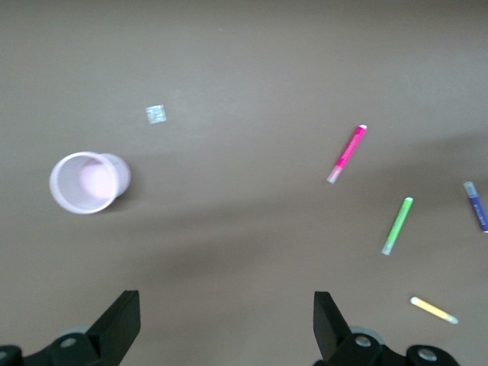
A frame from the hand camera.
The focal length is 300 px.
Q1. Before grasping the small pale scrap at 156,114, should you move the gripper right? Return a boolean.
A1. false

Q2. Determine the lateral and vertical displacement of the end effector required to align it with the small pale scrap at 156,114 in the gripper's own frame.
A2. Shift 14.7 cm left and 15.6 cm up.

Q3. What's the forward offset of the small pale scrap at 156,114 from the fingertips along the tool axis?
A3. Something like 36.4 cm.

